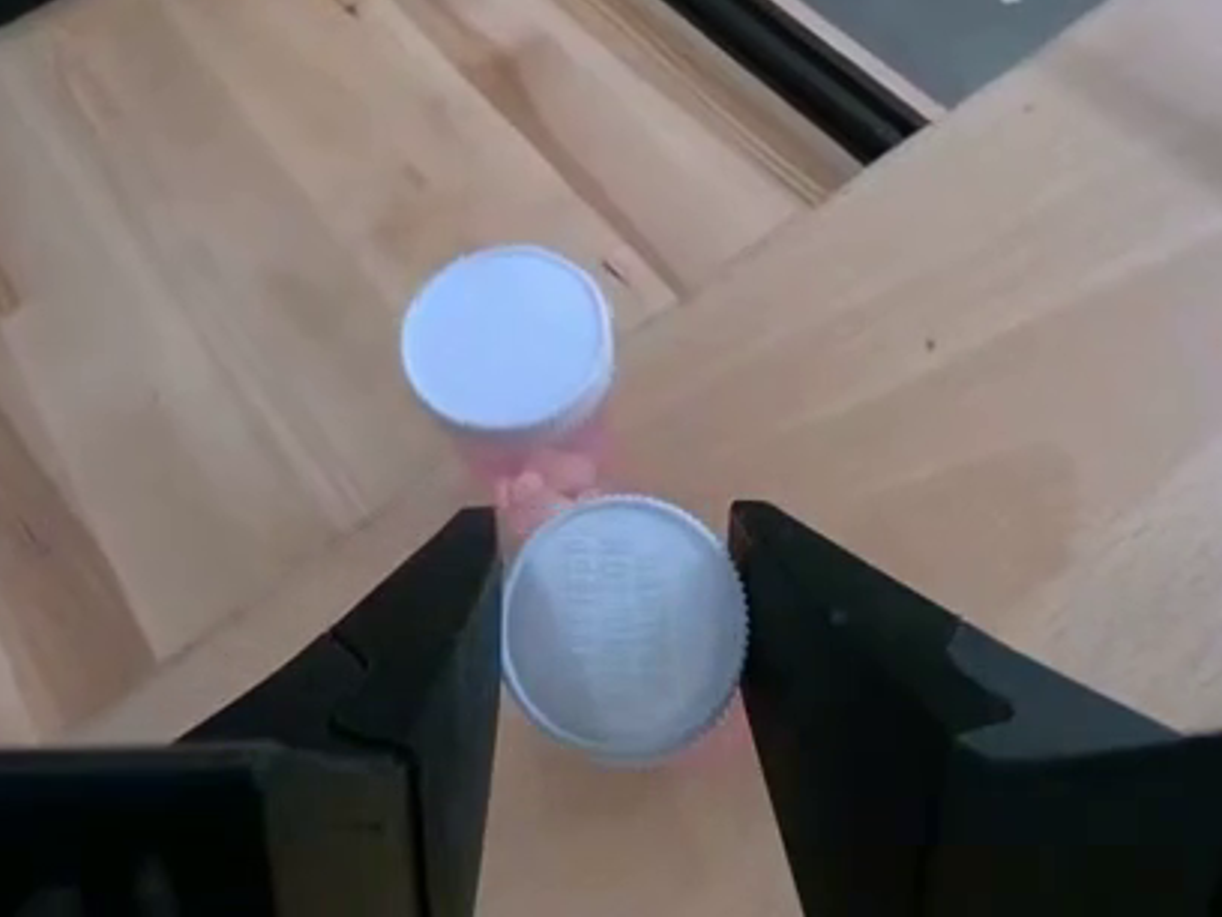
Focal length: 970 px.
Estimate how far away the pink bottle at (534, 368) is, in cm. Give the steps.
Actual size ≈ 2.3 cm
Opposite edges: (446, 425), (608, 323)
Size in pixels = √((608 - 446)² + (425 - 323)²) = 191 px
Depth = focal length × actual size / size in pixels = 970 × 2.3 / 191 = 11.7 cm
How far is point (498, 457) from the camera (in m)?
0.124
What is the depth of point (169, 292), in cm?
39.2
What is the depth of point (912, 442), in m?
0.172
